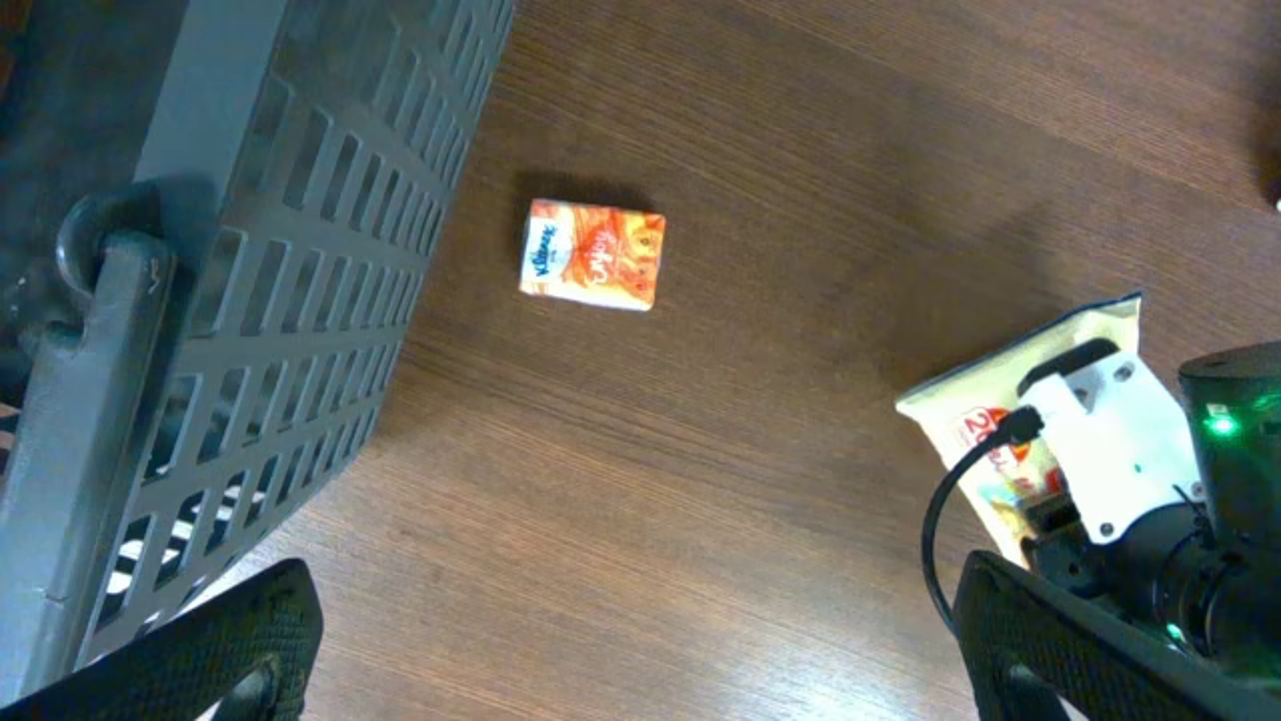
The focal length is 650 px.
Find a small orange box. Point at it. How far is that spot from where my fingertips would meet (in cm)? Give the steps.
Where the fingertips would meet: pixel (635, 591), depth: about 9.5 cm
Small orange box: pixel (593, 247), depth: about 35.7 cm
Forward = object depth - fingertip depth = 35.7 - 9.5 = 26.2 cm
Right of the fingertips: about -2.6 cm
Down from the fingertips: about -9.6 cm
Straight-line distance = sqrt(forward^2 + right^2 + down^2) = sqrt(26.2^2 + (-2.6)^2 + (-9.6)^2) = 28.0 cm
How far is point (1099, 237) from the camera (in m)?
0.388
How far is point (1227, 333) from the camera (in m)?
0.392
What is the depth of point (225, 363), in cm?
16.5
